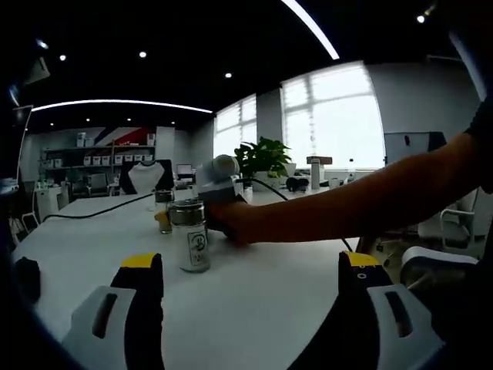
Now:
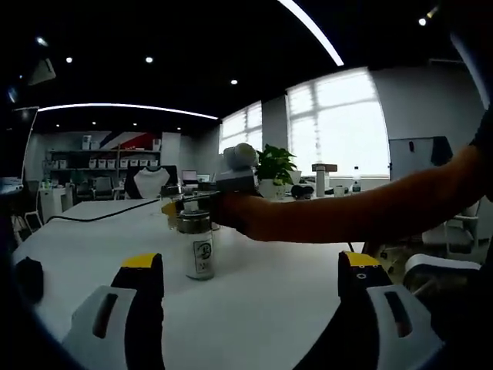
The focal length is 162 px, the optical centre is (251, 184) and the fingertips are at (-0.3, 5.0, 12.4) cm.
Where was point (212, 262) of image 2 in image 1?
[206, 254]
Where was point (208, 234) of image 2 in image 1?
[202, 225]
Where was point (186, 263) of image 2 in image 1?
[181, 255]
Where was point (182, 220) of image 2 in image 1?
[175, 211]
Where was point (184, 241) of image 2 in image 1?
[178, 233]
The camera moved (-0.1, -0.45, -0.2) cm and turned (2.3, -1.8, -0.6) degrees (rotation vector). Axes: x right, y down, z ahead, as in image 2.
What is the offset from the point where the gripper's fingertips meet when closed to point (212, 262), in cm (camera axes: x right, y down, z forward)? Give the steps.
In image 1: (206, 254)
Lens distortion: small
With the camera's turn undone = (206, 254) rotated by (-2.3, 1.8, 0.6) degrees = (210, 261)
Parallax in x = 210 − 212 = -2 px, too small to triangulate
Depth by eye ≈ 18.1 cm
Right of the camera ≈ -4.9 cm
Down from the camera ≈ 9.7 cm
From the fingertips = (right, down, depth) − fingertips = (-4.9, 9.7, 18.1) − (-0.3, 5.0, 12.4) = (-4.6, 4.7, 5.7) cm
If I closed now, would that point be between the fingertips? no
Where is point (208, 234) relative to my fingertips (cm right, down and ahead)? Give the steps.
In image 1: (202, 225)
Lens distortion: small
With the camera's turn undone = (202, 225) rotated by (-2.3, 1.8, 0.6) degrees = (207, 231)
Parallax in y = 231 − 234 = -3 px, too small to triangulate
Depth by eye ≈ 18.0 cm
Right of the camera ≈ -5.1 cm
Down from the camera ≈ 6.0 cm
From the fingertips = (right, down, depth) − fingertips = (-5.1, 6.0, 18.0) − (-0.3, 5.0, 12.4) = (-4.8, 1.0, 5.6) cm
If I closed now, would that point be between the fingertips? no
